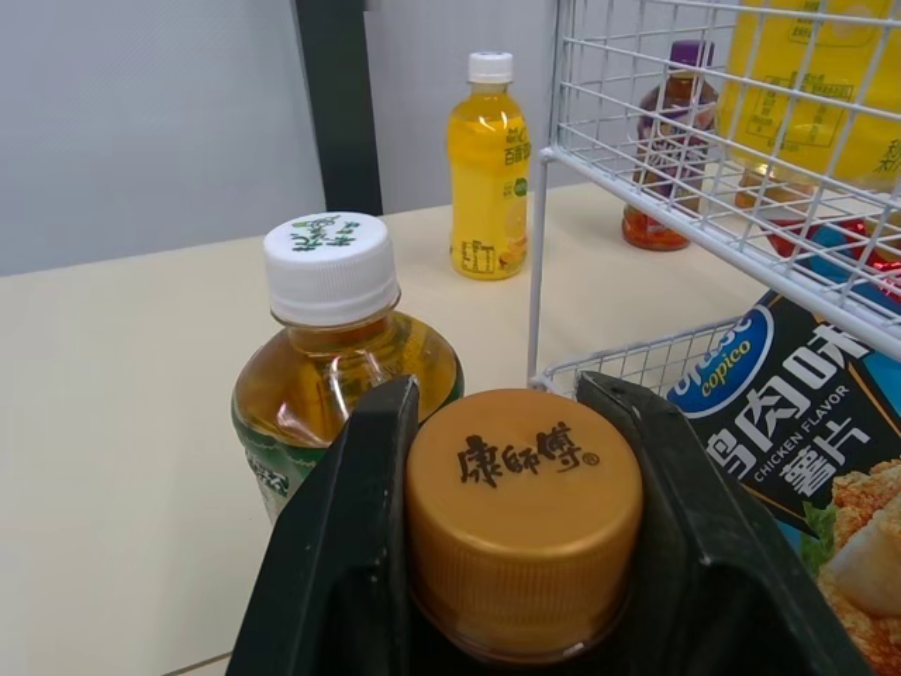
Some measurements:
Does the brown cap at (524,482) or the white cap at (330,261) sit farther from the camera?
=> The more distant is the white cap.
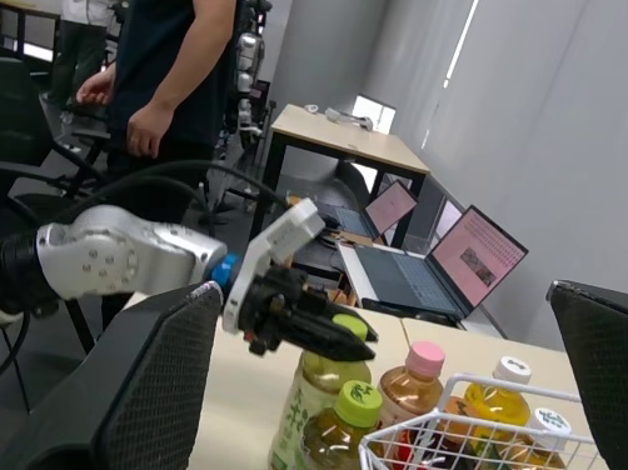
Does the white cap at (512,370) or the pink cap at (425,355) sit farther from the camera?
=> The more distant is the pink cap.
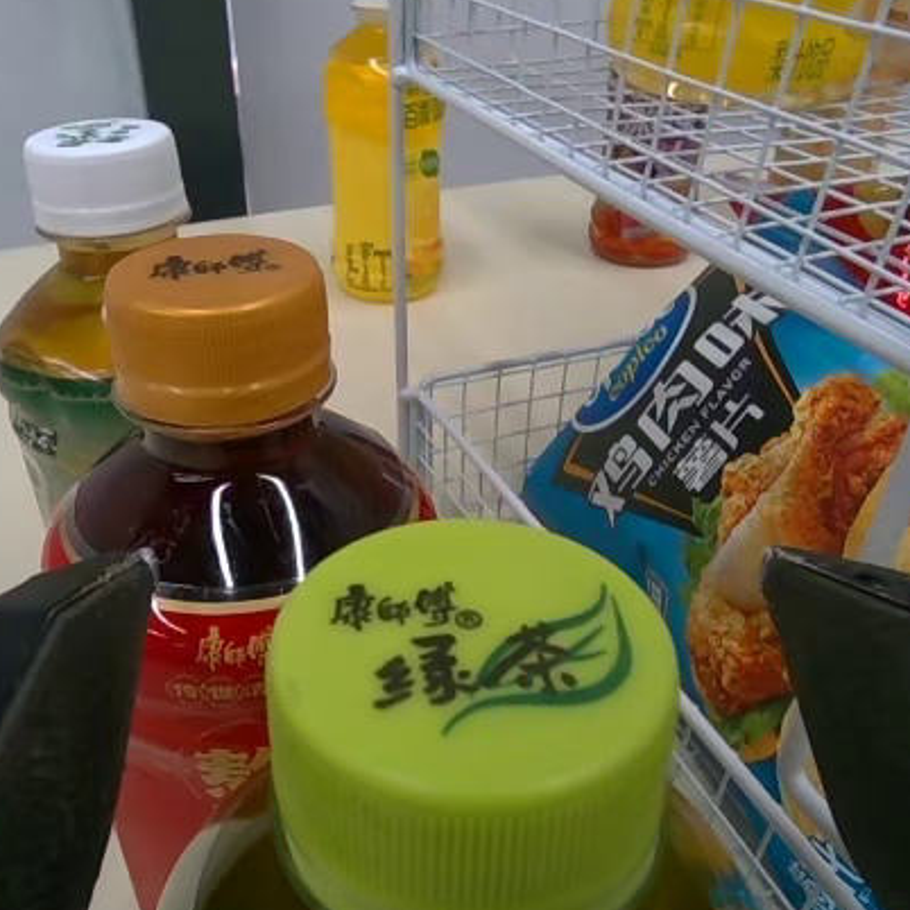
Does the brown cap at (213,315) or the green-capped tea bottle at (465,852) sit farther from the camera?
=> The more distant is the brown cap.
